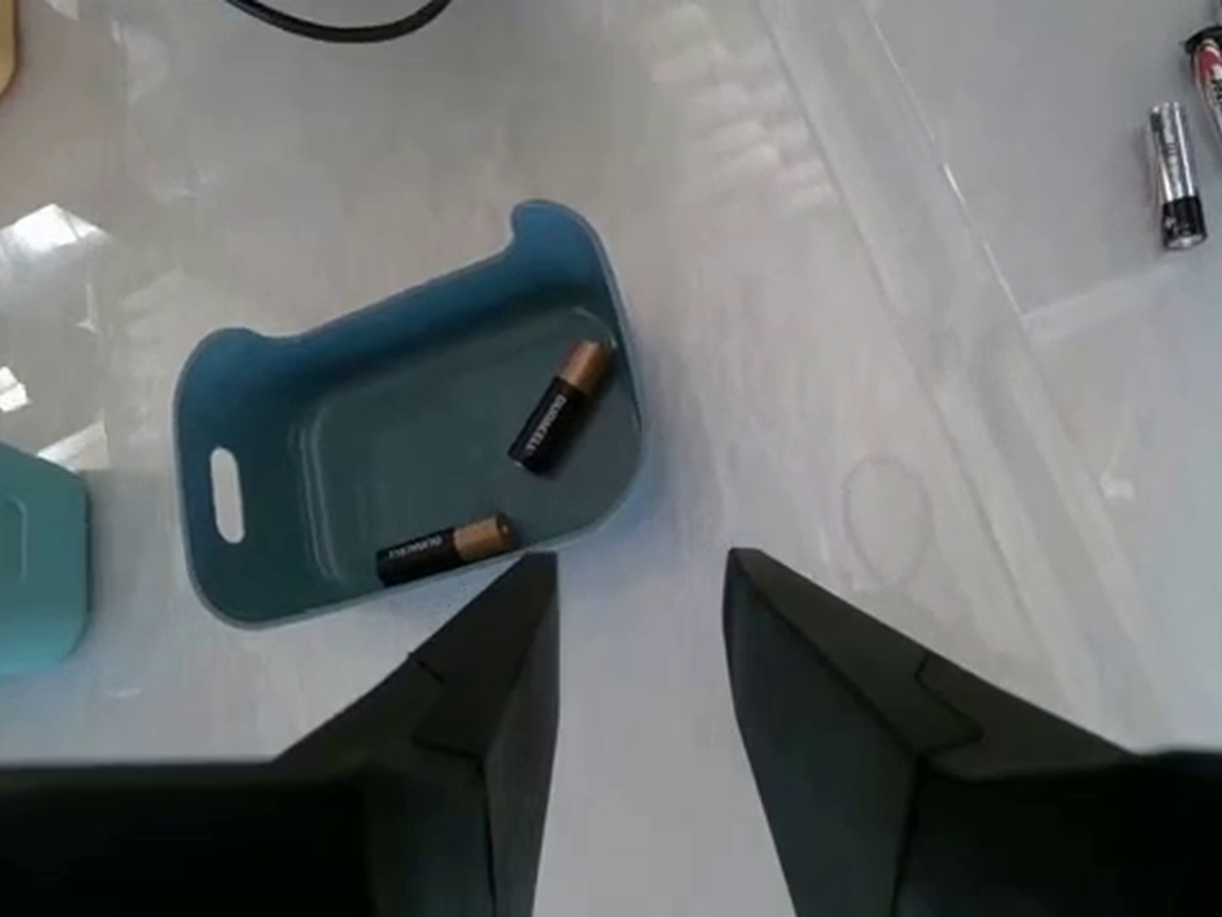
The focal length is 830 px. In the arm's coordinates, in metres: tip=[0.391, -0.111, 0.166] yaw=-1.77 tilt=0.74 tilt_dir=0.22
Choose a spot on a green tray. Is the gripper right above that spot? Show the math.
Green tray: pixel (8, 574)
Where the gripper would land: (782, 665)
Gap right in the picture ≈ -0.274 m
Gap up in the picture ≈ 0.034 m
Picture right, in the arm's axes = (cos(yaw), sin(yaw)) = (cos(-1.77), sin(-1.77)) = (-0.198, -0.980)
Picture up, in the arm's axes = (-sin(yaw), cos(yaw)) = (0.980, -0.198)
Move = gap right × picture right + gap up × picture up = -0.274 × (-0.198, -0.980) + 0.034 × (0.980, -0.198) = (0.088, 0.262) m
Target = tip + move = (0.391, -0.111) + (0.088, 0.262) = (0.479, 0.151) m
Length of the move = √(0.088² + 0.262²) = 0.276 m
Lined up (within 0.02 m)? 0.276 ≥ 0.02, so no
